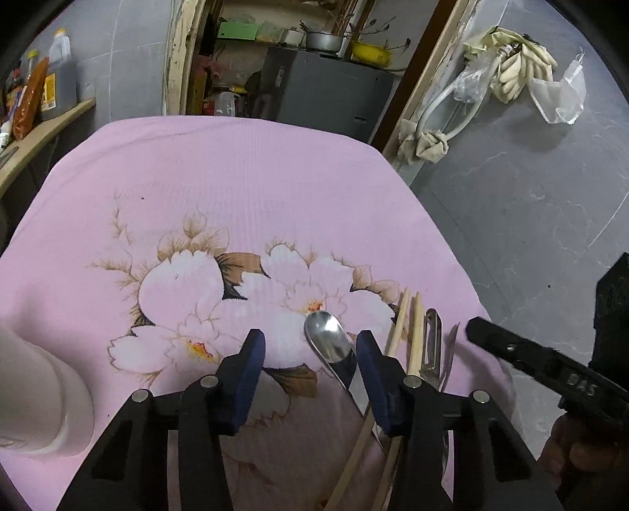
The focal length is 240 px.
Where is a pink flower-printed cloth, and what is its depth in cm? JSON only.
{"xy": [243, 189], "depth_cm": 18.9}
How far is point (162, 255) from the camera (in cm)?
12.8
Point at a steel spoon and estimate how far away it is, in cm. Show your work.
Position in the image: (326, 334)
Opposite edges: (310, 312), (353, 376)
Size in the image = sqrt((353 - 310)^2 + (376 - 312)^2) = 77 px
Real size ≈ 4.4 cm
Depth = focal length * real size / size in the image = 240 * 4.4 / 77 = 13.7 cm
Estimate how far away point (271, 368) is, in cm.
11.3
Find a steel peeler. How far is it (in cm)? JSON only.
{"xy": [430, 338], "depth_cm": 15.1}
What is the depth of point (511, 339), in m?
0.106
